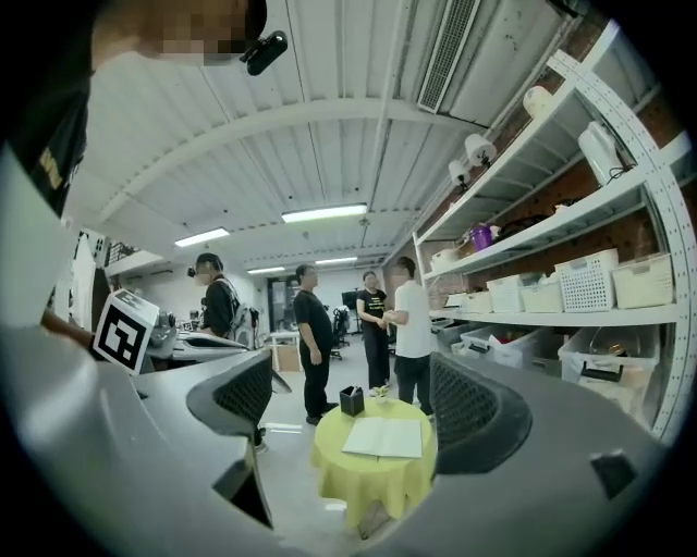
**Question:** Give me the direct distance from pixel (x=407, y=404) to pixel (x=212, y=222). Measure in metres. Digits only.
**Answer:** 3.8

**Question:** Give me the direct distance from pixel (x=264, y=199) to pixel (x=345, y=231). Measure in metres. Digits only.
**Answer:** 2.0

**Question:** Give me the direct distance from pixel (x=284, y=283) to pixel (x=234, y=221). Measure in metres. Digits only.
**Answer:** 3.2

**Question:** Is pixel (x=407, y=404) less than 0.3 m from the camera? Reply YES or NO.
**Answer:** NO

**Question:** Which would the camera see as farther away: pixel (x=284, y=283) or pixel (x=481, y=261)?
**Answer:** pixel (x=284, y=283)

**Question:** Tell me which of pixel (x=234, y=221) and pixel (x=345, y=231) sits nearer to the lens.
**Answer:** pixel (x=234, y=221)

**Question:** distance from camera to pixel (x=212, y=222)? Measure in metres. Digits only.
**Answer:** 2.5

